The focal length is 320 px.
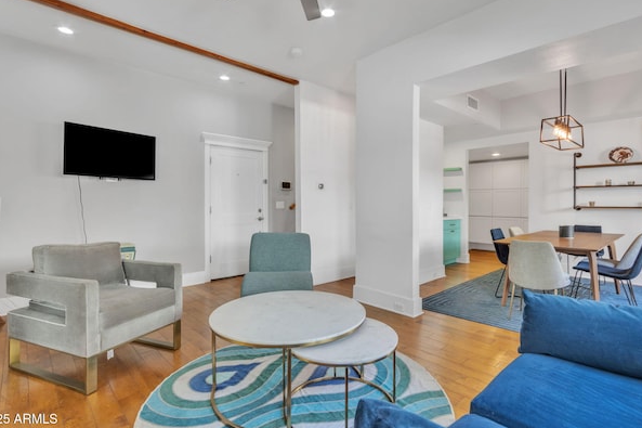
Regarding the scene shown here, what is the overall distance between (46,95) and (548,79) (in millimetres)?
6534

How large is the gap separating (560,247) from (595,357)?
2.28 meters

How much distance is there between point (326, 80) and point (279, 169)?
172 centimetres

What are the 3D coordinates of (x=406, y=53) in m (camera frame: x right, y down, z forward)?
(0.89, -1.67, 3.31)

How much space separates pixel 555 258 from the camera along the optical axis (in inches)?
117

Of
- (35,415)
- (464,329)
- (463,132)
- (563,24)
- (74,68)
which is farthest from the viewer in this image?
(463,132)

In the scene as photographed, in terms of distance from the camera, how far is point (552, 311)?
1.49 metres

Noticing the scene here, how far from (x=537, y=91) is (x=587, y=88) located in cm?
66

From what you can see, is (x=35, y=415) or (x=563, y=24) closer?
(x=35, y=415)

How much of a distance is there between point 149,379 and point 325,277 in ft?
9.37

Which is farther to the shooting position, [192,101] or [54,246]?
[192,101]

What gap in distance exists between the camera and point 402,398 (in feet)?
6.20

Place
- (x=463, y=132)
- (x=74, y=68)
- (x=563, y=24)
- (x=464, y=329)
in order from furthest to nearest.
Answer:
(x=463, y=132) > (x=74, y=68) > (x=464, y=329) > (x=563, y=24)

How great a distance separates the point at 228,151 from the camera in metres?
4.95

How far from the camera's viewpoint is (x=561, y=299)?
1.52 meters

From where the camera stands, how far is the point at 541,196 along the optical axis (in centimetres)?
533

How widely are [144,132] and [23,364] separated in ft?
9.18

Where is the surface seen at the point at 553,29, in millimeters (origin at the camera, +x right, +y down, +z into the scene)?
(1745, -1382, 2365)

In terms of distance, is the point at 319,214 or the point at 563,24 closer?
the point at 563,24

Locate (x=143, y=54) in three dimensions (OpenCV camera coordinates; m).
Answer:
(-2.04, -1.83, 3.70)

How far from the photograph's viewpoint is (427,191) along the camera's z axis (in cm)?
499

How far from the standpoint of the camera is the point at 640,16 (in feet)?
6.75

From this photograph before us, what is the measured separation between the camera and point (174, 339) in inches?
101
